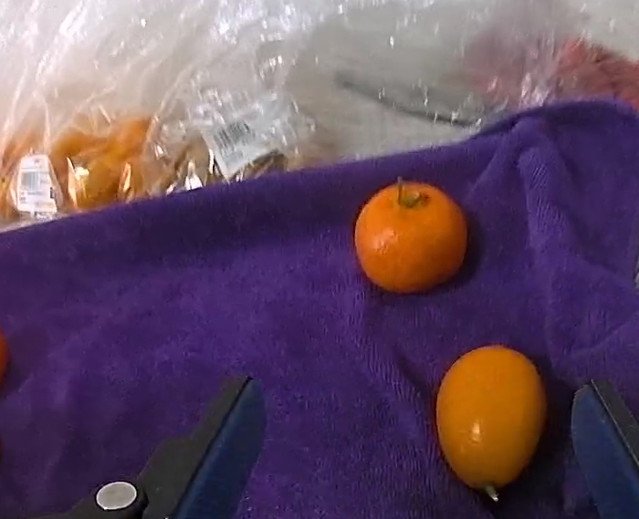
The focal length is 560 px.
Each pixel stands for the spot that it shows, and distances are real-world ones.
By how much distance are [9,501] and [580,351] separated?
0.705ft

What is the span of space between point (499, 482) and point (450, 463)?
1.6cm

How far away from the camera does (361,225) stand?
0.705ft

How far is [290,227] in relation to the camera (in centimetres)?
25.0

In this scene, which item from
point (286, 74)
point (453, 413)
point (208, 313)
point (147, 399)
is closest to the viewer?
point (453, 413)

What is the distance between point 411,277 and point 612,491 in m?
0.130

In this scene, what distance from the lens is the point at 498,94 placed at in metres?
0.258

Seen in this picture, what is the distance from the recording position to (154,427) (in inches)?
7.82

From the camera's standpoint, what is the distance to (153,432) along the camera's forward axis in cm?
19.7

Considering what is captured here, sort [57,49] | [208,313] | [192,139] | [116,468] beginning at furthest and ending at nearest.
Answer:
[57,49]
[192,139]
[208,313]
[116,468]

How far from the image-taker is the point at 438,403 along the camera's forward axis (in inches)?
6.17

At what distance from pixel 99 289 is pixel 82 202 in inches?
3.03

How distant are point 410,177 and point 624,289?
4.25 inches

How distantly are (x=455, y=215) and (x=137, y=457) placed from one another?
0.485 ft

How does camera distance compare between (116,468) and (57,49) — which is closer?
(116,468)

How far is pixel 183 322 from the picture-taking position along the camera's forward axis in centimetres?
23.9

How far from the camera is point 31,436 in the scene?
208 millimetres

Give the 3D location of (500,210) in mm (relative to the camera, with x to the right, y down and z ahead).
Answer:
(70, -19, 211)

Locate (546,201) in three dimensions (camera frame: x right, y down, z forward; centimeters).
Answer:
(8.0, -2.1, 18.8)

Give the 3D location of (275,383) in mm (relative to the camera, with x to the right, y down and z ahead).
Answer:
(-17, 45, 200)

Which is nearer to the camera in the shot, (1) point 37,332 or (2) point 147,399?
(2) point 147,399

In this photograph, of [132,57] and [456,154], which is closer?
[456,154]

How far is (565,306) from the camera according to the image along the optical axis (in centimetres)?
15.9
